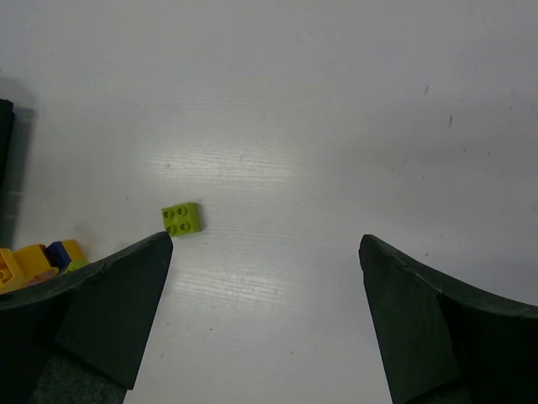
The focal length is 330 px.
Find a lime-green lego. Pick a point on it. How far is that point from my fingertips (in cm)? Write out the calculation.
Where the fingertips would meet: pixel (263, 241), depth ≈ 14.9 cm
Lime-green lego: pixel (180, 218), depth ≈ 34.0 cm
Forward = object depth − fingertip depth = 34.0 − 14.9 = 19.1 cm
Right of the fingertips ≈ -9.3 cm
Down from the fingertips ≈ 0.0 cm
Total distance = √(forward² + right² + down²) = √(19.1² + (-9.3)² + 0.0²) = 21.2 cm
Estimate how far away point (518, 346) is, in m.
0.052
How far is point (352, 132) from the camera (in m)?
0.318
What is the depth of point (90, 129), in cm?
38.7
